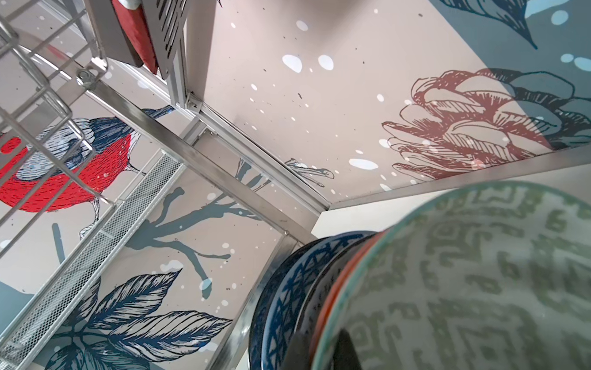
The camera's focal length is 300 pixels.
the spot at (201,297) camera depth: 27 inches
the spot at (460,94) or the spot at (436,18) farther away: The spot at (460,94)
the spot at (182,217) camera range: 28 inches
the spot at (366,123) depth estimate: 17 inches
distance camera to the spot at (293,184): 30 inches
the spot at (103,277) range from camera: 26 inches
